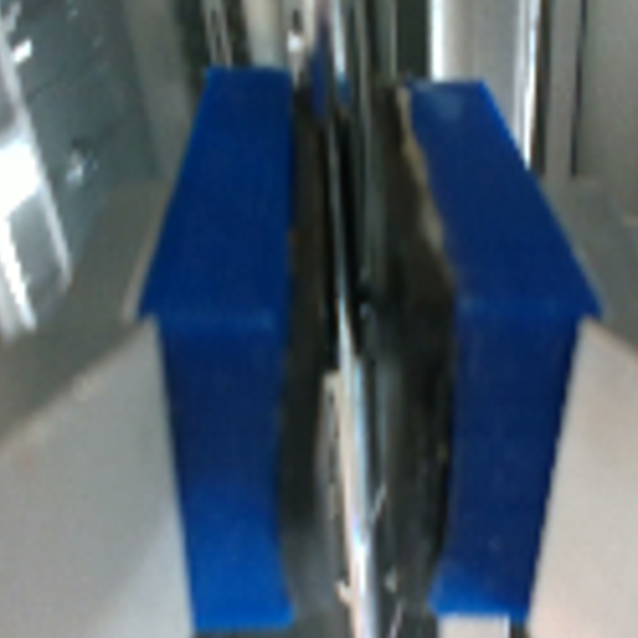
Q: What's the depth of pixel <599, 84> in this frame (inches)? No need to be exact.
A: 11in
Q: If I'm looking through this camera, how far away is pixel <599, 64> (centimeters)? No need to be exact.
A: 28cm
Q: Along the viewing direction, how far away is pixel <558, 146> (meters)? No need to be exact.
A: 0.29m
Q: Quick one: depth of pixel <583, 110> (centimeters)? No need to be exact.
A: 29cm
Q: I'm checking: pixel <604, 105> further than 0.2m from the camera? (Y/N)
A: Y
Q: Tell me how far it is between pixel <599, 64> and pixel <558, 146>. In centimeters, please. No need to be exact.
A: 3cm
